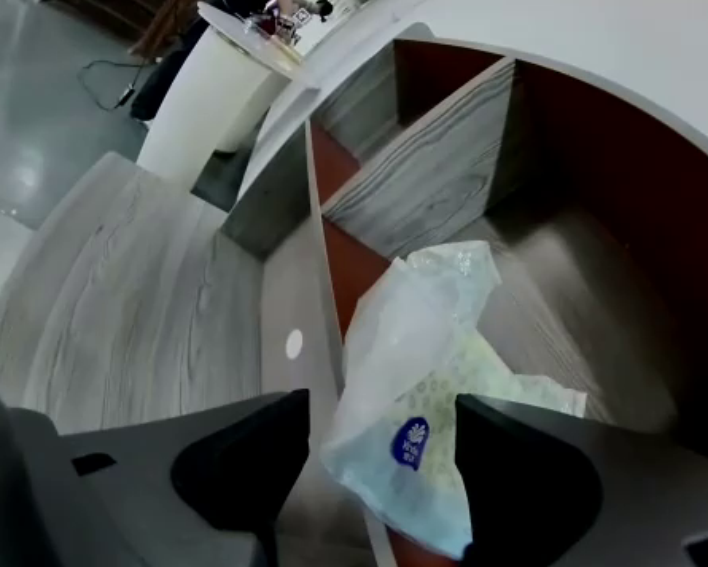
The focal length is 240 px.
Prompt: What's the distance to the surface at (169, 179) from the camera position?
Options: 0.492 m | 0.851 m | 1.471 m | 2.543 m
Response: 0.851 m

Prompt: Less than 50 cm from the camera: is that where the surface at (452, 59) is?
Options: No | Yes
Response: Yes

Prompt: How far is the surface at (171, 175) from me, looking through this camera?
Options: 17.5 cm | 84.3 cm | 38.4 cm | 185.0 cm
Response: 84.3 cm

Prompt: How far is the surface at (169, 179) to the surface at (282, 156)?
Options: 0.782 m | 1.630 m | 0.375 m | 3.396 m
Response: 0.782 m

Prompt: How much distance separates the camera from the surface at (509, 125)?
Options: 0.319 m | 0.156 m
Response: 0.156 m

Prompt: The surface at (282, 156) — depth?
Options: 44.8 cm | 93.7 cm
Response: 44.8 cm

